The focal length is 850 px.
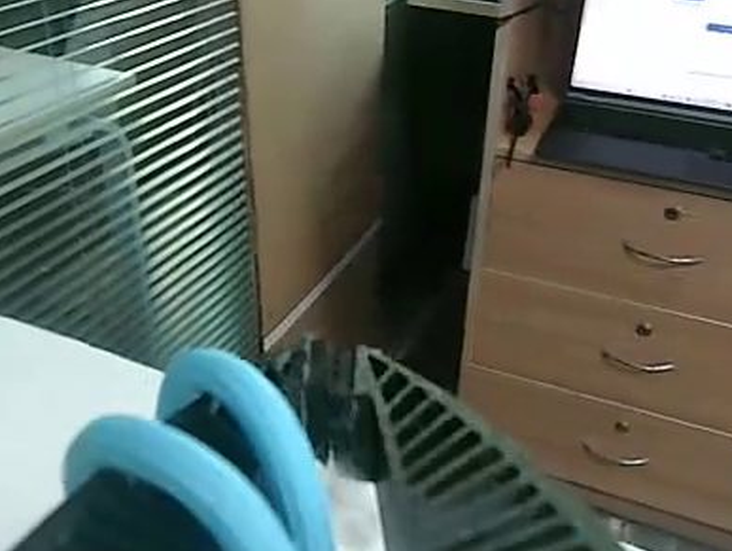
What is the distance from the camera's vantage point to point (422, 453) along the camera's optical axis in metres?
0.11

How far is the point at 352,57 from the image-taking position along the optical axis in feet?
4.50

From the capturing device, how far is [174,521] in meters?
0.10

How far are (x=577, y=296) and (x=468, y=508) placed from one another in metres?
1.16

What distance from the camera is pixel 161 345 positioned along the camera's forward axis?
1.14 m

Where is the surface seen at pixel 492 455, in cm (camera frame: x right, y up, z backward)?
(1.6, -2.2, -10.8)

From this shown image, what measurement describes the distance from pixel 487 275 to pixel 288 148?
348 mm

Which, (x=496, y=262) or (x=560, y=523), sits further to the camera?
(x=496, y=262)

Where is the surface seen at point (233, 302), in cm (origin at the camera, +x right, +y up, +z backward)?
(-19.3, -3.8, -124.9)

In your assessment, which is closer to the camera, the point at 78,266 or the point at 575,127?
the point at 78,266

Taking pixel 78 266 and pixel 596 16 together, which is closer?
pixel 78 266

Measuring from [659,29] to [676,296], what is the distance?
380mm

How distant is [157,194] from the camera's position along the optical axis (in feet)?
3.46

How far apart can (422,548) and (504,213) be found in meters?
1.12

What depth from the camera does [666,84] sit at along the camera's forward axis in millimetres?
1228

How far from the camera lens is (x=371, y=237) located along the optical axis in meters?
1.60

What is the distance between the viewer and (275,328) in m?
1.33

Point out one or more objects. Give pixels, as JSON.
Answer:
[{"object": "blue loop strap", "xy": [239, 487]}]
